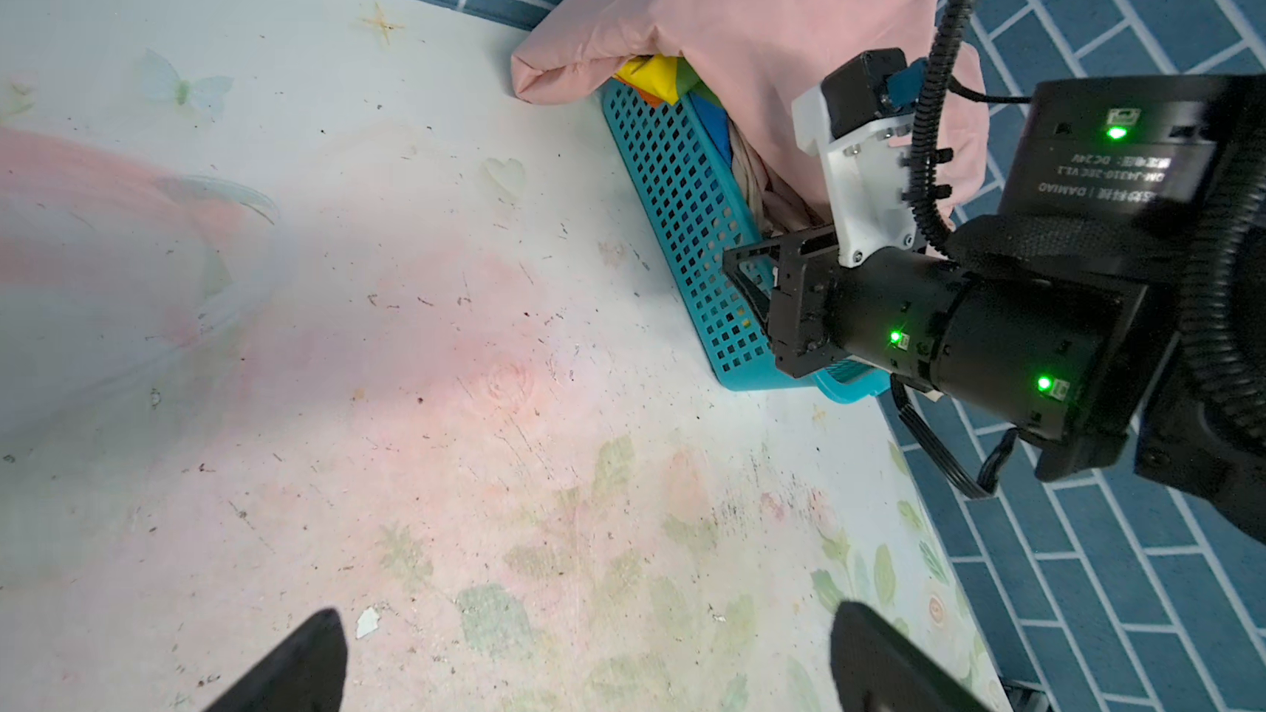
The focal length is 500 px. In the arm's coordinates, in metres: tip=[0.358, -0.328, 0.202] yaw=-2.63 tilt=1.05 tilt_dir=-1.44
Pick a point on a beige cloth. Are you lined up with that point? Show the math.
Beige cloth: pixel (755, 178)
Going straight down, the gripper lands at: (361, 616)
Gap right in the image ~ 0.188 m
Gap up in the image ~ 0.252 m
Image right, in the arm's axes = (cos(yaw), sin(yaw)) = (cos(-2.63), sin(-2.63)) = (-0.872, -0.490)
Image up, in the arm's axes = (-sin(yaw), cos(yaw)) = (0.490, -0.872)
Move = gap right * image right + gap up * image up = 0.188 * (-0.872, -0.490) + 0.252 * (0.490, -0.872) = (-0.040, -0.312) m
Goal = tip + move = (0.358, -0.328) + (-0.040, -0.312) = (0.318, -0.640) m
Distance to move = sqrt((-0.040)**2 + (-0.312)**2) = 0.315 m
Lined up (within 0.02 m)? 0.315 >= 0.02, so no
